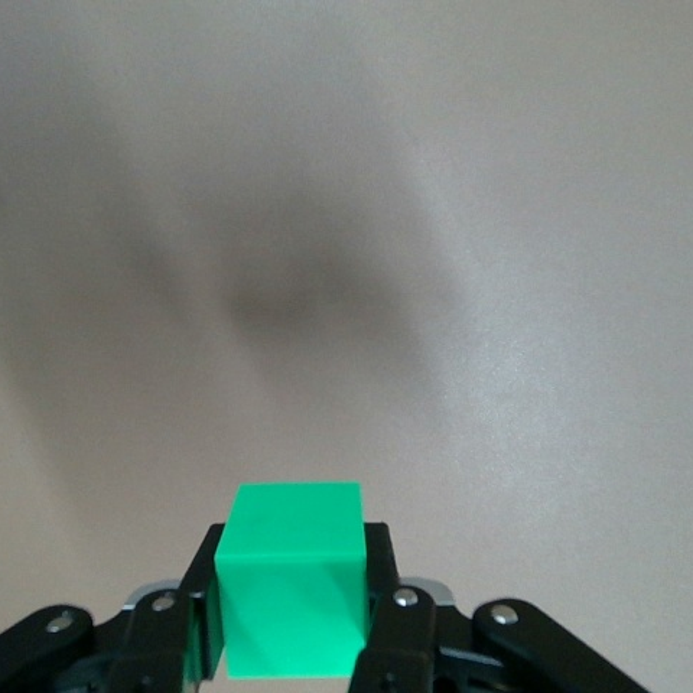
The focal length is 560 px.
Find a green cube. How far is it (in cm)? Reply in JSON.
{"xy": [293, 596], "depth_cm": 12.4}
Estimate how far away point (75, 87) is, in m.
0.33
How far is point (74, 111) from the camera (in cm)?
32.9
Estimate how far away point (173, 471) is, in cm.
34.5
